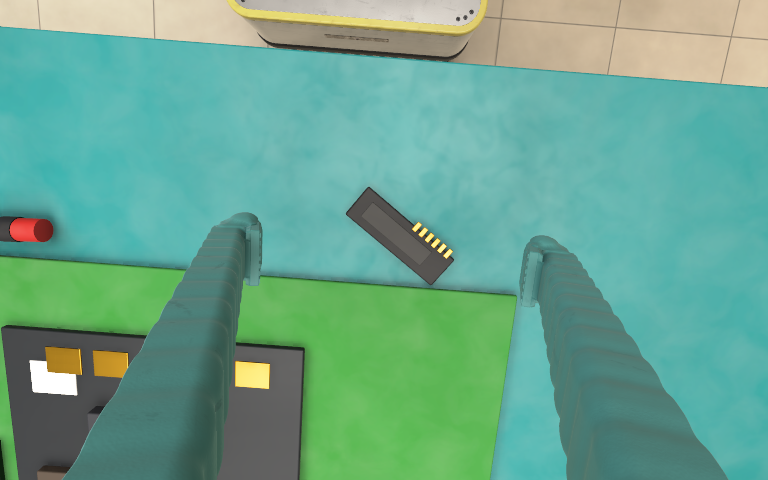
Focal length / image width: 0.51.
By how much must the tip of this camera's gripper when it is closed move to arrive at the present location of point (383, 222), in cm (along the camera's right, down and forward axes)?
(-0.7, -2.7, 7.7)

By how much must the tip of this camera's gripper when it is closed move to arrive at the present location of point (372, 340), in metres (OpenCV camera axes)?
(-0.018, 0.090, 0.098)

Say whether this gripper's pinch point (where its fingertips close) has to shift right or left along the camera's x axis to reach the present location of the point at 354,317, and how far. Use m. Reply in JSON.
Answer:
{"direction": "left", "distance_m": 0.035}

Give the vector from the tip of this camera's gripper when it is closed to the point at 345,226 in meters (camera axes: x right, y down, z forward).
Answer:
(-0.043, -0.024, 0.084)

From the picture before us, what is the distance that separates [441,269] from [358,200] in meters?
0.104

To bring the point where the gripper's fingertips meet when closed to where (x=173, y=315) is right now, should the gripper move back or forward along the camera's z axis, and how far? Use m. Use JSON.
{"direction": "back", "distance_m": 0.174}

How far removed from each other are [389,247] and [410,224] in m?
0.030

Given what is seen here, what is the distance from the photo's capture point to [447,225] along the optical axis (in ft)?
1.265

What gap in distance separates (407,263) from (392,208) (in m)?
0.056

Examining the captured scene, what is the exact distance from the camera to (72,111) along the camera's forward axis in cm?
36.9

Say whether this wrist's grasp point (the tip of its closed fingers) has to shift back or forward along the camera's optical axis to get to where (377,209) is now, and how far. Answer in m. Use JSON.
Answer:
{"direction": "forward", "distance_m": 0.075}

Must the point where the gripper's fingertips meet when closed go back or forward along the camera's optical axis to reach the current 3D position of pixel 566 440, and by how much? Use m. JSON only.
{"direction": "back", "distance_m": 0.183}

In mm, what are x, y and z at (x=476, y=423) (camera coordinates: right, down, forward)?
(96, 191, 418)

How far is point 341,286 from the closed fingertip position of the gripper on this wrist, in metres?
0.105

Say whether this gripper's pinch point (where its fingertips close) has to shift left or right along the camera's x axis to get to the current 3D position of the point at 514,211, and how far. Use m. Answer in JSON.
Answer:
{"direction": "right", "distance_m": 0.118}

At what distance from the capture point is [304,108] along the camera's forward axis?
366mm

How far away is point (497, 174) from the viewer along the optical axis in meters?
0.376

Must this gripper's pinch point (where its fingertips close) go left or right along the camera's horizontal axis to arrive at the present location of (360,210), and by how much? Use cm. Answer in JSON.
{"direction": "left", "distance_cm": 2.8}

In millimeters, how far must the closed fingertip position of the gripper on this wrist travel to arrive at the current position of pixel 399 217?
85

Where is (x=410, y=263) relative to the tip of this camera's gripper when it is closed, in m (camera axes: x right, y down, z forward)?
(0.020, 0.012, 0.087)
